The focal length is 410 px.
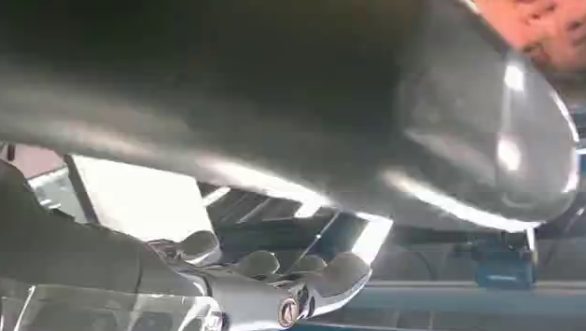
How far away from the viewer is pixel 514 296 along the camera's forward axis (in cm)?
214.9

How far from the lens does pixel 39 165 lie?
142.2cm

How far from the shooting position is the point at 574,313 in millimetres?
2032

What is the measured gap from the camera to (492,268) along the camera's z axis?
2030 mm
